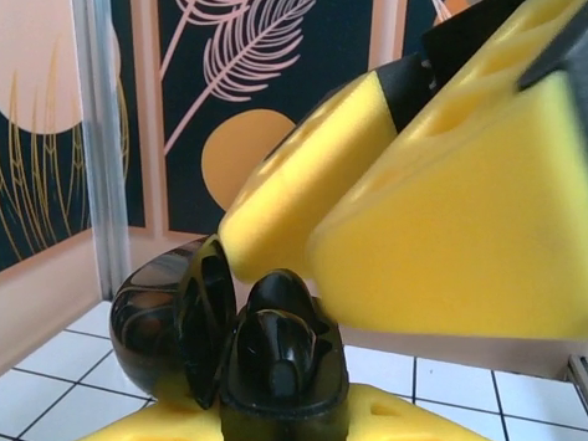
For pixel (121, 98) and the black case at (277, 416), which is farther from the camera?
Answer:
pixel (121, 98)
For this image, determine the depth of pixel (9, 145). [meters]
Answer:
roughly 0.62 meters
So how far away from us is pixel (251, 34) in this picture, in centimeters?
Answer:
roughly 69 centimeters
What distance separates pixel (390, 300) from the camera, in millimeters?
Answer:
roughly 69 millimeters
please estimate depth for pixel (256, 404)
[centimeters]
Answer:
roughly 7 centimeters
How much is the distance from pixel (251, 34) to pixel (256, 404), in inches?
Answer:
roughly 27 inches
